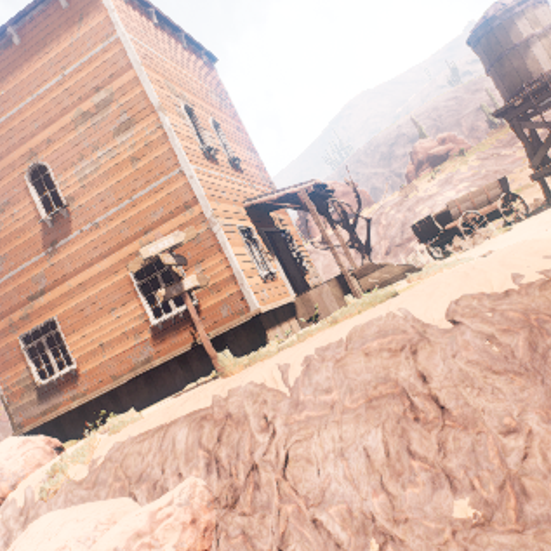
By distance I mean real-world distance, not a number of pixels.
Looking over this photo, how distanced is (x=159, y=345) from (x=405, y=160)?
188 feet

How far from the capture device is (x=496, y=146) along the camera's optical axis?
33218 mm

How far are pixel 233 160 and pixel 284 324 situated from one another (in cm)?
589

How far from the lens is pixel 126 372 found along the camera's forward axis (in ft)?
47.8

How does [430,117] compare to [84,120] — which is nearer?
[84,120]

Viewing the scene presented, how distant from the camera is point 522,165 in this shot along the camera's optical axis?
2951cm

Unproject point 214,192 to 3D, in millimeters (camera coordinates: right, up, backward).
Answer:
(-1642, 2255, -14668)

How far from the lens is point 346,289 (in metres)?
15.8

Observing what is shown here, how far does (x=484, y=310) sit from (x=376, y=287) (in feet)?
29.3

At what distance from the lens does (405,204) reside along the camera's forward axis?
35.2 meters

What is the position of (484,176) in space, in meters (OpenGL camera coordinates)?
(11.50, 5.57, -30.85)

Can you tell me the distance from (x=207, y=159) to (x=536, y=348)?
37.3ft

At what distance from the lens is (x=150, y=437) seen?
870cm

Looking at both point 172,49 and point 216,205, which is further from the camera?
point 172,49

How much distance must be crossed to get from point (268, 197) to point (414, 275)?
719 cm

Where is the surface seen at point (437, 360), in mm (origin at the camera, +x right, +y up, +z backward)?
(1846, -960, -6504)

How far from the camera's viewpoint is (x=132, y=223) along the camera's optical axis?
14279mm

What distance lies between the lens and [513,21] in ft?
55.7

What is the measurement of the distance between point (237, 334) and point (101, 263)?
4.15 m

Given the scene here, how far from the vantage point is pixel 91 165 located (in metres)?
14.6

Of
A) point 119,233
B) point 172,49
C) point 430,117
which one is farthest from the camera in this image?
point 430,117

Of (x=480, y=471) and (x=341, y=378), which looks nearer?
(x=480, y=471)

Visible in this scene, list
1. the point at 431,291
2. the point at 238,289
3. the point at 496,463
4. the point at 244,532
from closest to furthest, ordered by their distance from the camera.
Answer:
the point at 496,463, the point at 244,532, the point at 431,291, the point at 238,289
